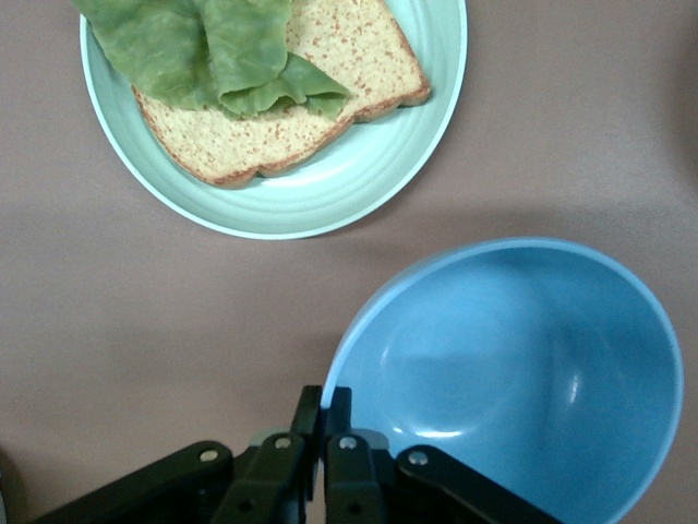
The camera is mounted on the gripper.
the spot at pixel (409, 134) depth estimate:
23 cm
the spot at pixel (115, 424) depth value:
28 cm
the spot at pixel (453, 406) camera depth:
20 cm
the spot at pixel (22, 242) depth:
26 cm
